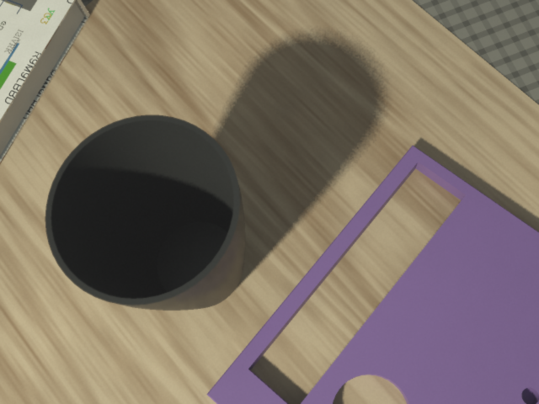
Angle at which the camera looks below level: 71 degrees
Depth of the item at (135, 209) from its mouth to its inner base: 9 cm
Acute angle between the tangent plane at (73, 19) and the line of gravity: 0 degrees
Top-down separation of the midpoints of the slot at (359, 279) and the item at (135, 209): 7 cm
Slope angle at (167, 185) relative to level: 82 degrees
